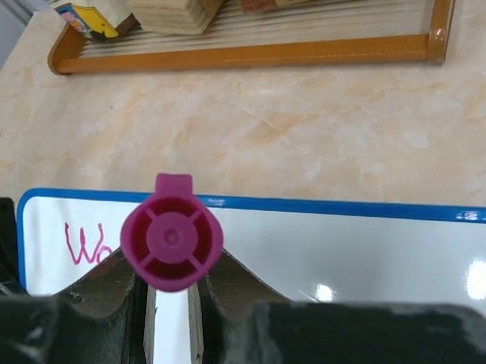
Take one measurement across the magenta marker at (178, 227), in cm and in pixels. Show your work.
Physical size ≈ 1.7 cm
Edges: (128, 258), (208, 210)
Apparent size = √((208 − 128)² + (258 − 210)²) = 93 px
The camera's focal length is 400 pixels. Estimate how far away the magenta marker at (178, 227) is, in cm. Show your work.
Depth = focal length × physical size ÷ apparent size = 400 × 1.7 ÷ 93 = 7.3 cm
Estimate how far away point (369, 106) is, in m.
0.34
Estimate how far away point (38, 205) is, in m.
0.26
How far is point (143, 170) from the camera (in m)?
0.43
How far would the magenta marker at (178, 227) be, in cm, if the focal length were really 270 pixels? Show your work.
Depth = focal length × physical size ÷ apparent size = 270 × 1.7 ÷ 93 = 4.9 cm
